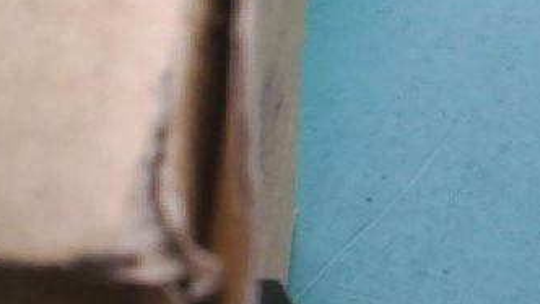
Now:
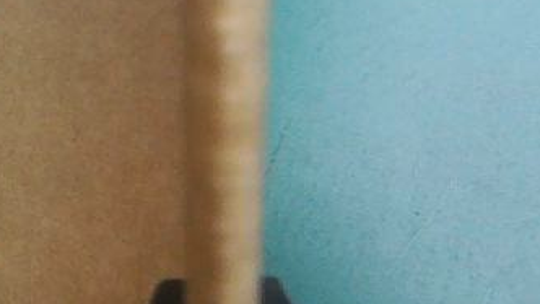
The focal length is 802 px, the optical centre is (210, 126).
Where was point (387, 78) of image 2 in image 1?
[353, 12]
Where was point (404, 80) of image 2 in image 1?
[376, 17]
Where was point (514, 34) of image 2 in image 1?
out of view
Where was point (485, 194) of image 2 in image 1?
[481, 186]
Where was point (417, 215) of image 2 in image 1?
[371, 204]
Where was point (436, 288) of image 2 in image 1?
out of view
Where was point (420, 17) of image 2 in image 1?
out of view
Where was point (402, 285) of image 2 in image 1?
out of view
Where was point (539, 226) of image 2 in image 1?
out of view
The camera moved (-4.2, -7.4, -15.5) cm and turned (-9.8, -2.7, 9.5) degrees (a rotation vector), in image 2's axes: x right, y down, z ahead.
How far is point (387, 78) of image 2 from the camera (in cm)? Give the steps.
Same point in image 1: (353, 12)
Lens distortion: small
Corrected for the turn = (353, 12) rotated by (9.8, 2.7, -9.5) degrees = (366, -161)
Parallax in y = -161 - 78 = -239 px
Pixels from centre = -161 - 126 = -287 px
Depth = (focal length · move down - pixels from centre · move ahead) / parallax = (802 · (-7.4) - (-287) · (-15.5)) / (-239) = (-5934.8 - 4448.5) / (-239) = -10383.3 / (-239) = 43.4 cm
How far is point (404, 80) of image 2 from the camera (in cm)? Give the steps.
Same point in image 1: (376, 17)
Lens distortion: small
Corrected for the turn = (376, 17) rotated by (9.8, 2.7, -9.5) degrees = (390, -160)
Parallax in y = -160 - 80 = -240 px
Pixels from centre = -160 - 126 = -286 px
Depth = (focal length · move down - pixels from centre · move ahead) / parallax = (802 · (-7.4) - (-286) · (-15.5)) / (-240) = (-5934.8 - 4433) / (-240) = -10367.8 / (-240) = 43.2 cm
